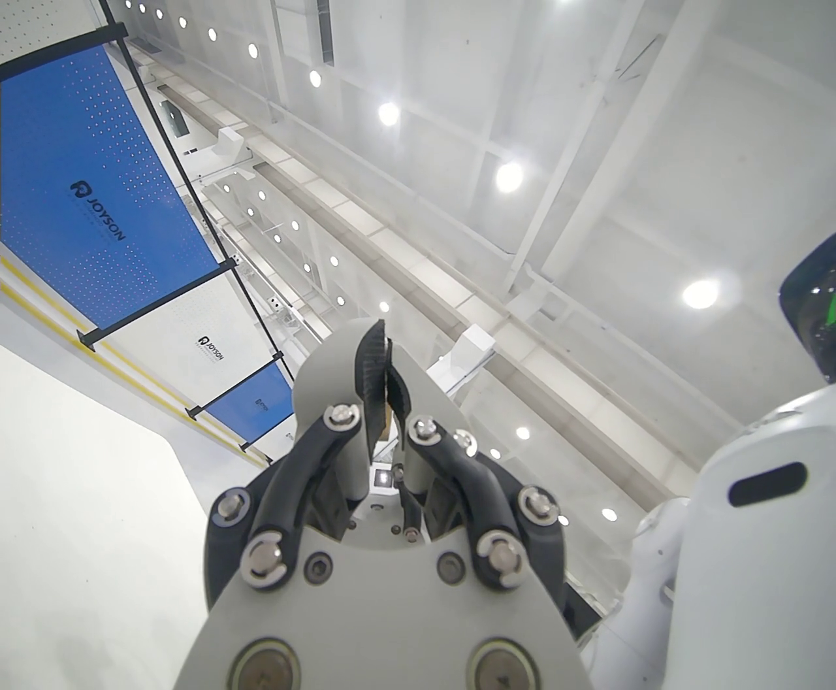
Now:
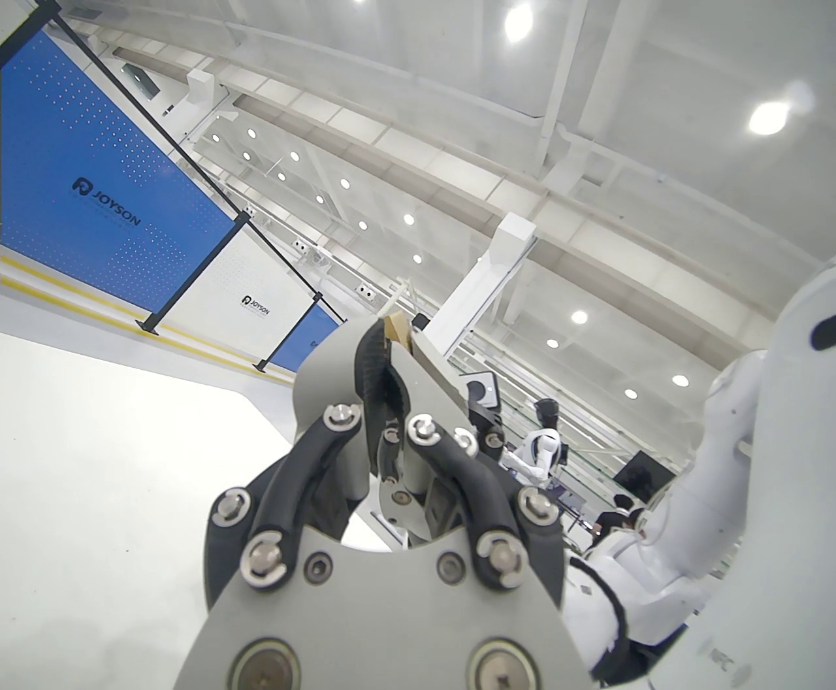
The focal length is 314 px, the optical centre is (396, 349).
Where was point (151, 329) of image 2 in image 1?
[90, 344]
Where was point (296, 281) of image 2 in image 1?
[261, 335]
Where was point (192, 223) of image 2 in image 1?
[176, 254]
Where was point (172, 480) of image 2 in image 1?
[61, 519]
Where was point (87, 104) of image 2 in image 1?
[117, 121]
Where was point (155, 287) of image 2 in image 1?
[112, 303]
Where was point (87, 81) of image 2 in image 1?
[126, 102]
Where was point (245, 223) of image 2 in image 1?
[229, 269]
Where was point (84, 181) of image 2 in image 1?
[84, 185]
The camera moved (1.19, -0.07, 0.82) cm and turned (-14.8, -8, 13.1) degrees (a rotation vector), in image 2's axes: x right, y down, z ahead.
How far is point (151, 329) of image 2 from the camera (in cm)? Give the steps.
Match in image 1: (90, 344)
Lens distortion: too large to triangulate
Depth by eye ≈ 223.8 cm
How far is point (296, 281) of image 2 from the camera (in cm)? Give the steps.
Match in image 1: (261, 335)
Lens distortion: small
Corrected for the turn = (261, 335) rotated by (14.8, 8, -13.1) degrees = (298, 281)
Shift in x = 298 - 296 = 2 px, too small to triangulate
Depth by eye ≈ 322.4 cm
